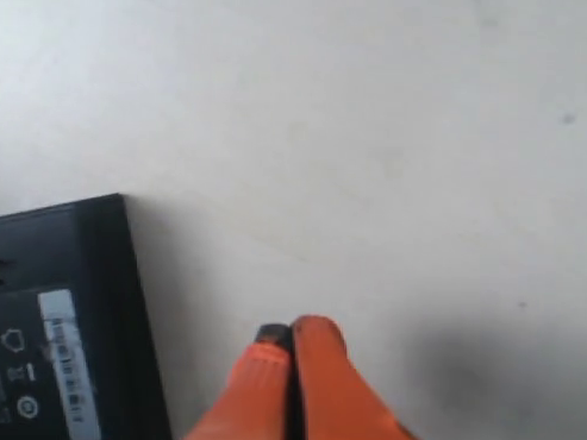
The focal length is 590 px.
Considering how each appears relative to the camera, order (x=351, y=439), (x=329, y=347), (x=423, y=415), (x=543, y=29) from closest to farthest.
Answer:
(x=351, y=439) < (x=329, y=347) < (x=543, y=29) < (x=423, y=415)

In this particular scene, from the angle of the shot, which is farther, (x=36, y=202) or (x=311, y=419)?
(x=36, y=202)

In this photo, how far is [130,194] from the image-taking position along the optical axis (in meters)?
0.169

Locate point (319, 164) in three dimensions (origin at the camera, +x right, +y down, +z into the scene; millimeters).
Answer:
(7, -15, 155)

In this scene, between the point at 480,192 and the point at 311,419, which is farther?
the point at 480,192

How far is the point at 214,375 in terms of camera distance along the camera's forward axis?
0.562 feet

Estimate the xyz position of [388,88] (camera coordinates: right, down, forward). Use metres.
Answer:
(0.024, -0.033, 0.148)

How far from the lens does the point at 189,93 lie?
6.33 inches

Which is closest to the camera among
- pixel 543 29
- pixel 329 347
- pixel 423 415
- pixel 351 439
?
pixel 351 439

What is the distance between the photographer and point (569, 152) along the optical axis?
0.141m

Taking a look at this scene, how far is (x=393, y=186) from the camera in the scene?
0.497 feet

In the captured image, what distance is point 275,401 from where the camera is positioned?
0.284 feet

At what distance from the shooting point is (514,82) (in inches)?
5.57

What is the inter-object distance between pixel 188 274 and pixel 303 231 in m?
0.036

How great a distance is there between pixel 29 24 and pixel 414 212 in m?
0.122

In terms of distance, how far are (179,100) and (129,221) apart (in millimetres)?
38

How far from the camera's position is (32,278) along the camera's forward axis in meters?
0.152

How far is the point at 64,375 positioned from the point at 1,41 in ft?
0.321

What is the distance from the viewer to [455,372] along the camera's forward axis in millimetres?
155

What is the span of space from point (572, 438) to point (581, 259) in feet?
0.150

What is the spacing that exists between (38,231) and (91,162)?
30 mm

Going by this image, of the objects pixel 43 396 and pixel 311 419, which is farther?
pixel 43 396

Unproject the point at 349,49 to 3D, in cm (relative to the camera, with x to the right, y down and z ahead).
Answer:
(1.4, -4.4, 14.9)
